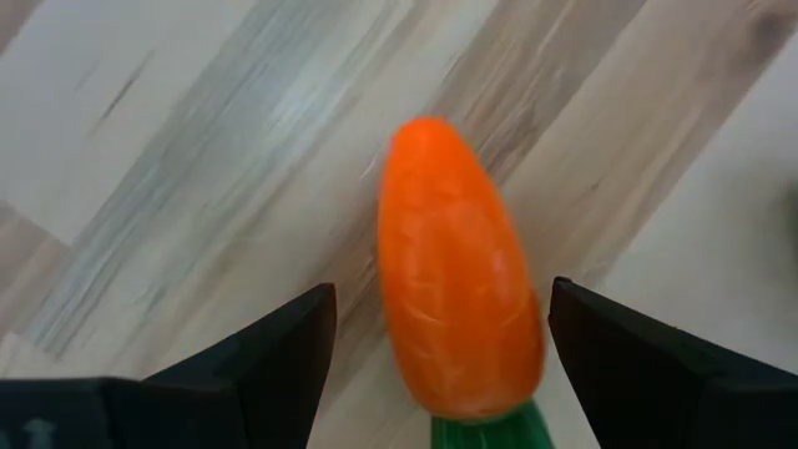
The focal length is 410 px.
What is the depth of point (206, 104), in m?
0.115
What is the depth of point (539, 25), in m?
0.120
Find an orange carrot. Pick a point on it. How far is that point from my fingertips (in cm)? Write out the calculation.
Where the fingertips would meet: pixel (440, 299), depth ≈ 11.0 cm
Orange carrot: pixel (455, 275), depth ≈ 9.2 cm
Ahead = object depth - fingertip depth = 9.2 - 11.0 = -1.8 cm
Right of the fingertips ≈ 0.2 cm
Down from the fingertips ≈ -0.9 cm
Total distance = sqrt(ahead^2 + right^2 + down^2) = sqrt((-1.8)^2 + 0.2^2 + (-0.9)^2) = 2.0 cm
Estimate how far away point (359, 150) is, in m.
0.119
